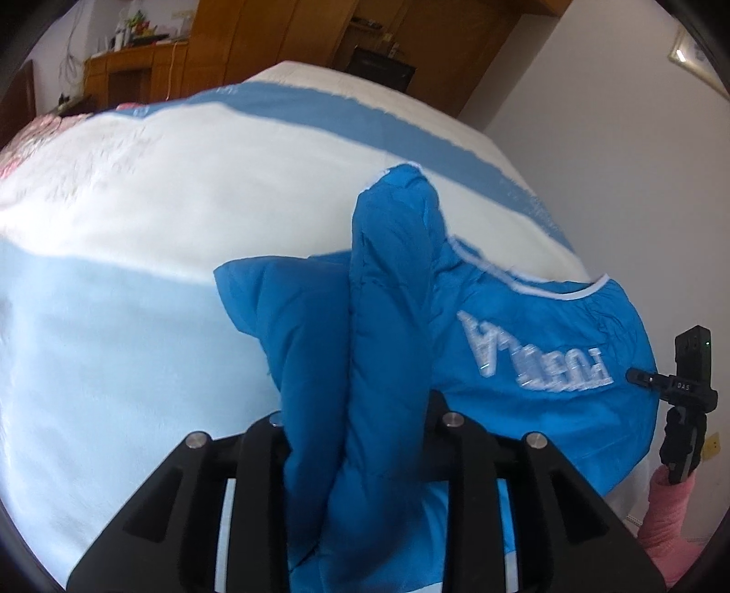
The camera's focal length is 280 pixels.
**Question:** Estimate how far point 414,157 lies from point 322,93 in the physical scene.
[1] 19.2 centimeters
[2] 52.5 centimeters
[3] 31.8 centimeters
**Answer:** 3

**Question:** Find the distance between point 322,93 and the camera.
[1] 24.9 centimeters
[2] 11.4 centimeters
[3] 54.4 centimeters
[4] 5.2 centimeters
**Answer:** 3

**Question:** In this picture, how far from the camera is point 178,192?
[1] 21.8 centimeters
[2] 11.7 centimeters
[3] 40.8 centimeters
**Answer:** 1

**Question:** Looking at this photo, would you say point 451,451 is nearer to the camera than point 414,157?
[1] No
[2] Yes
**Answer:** 2

